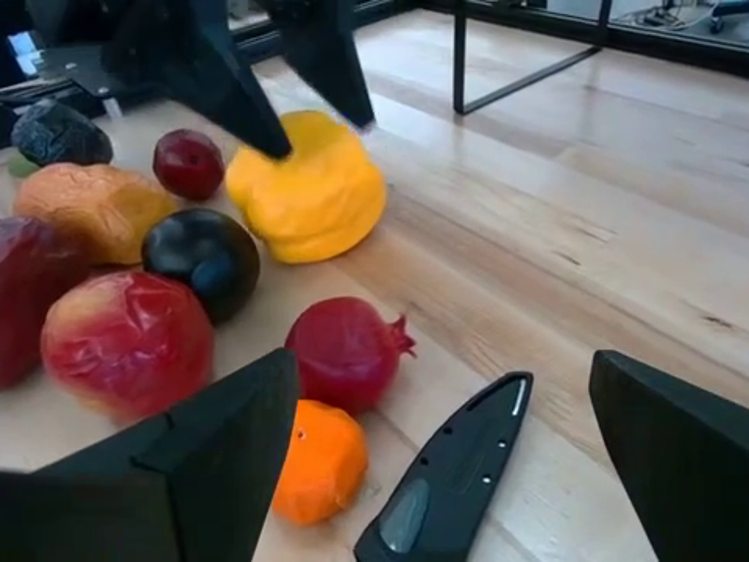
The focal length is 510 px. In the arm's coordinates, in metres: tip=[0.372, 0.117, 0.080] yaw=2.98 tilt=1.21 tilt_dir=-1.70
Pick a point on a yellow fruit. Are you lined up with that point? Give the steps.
Yellow fruit: pixel (308, 188)
Where the gripper would land if it went straight down: (457, 529)
Gap right in the image ≈ -0.059 m
Gap up in the image ≈ 0.152 m
Image right, in the arm's axes = (cos(yaw), sin(yaw)) = (cos(2.98), sin(2.98)) = (-0.987, 0.161)
Image up, in the arm's axes = (-sin(yaw), cos(yaw)) = (-0.161, -0.987)
Move = gap right × image right + gap up × image up = -0.059 × (-0.987, 0.161) + 0.152 × (-0.161, -0.987) = (0.034, -0.160) m
New position = tip + move = (0.372, 0.117) + (0.034, -0.160) = (0.406, -0.043) m
Distance to move = √(0.034² + (-0.160)²) = 0.164 m
Lined up (within 0.02 m)? 0.164 ≥ 0.02, so no
